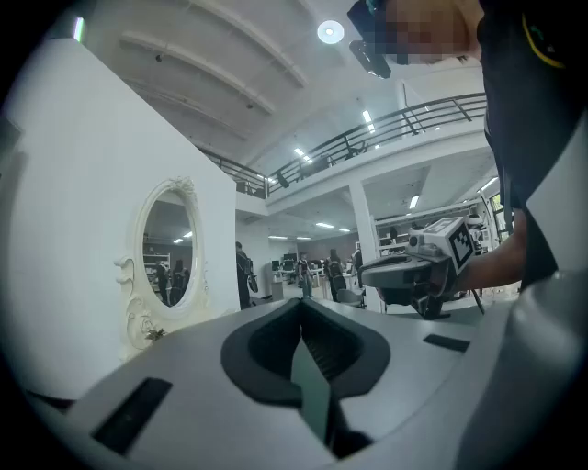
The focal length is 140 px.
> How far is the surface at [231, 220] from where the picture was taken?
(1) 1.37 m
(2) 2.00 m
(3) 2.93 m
1
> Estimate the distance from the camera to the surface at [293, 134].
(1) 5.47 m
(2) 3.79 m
2
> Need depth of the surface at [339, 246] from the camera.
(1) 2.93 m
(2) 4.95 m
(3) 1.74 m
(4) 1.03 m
2
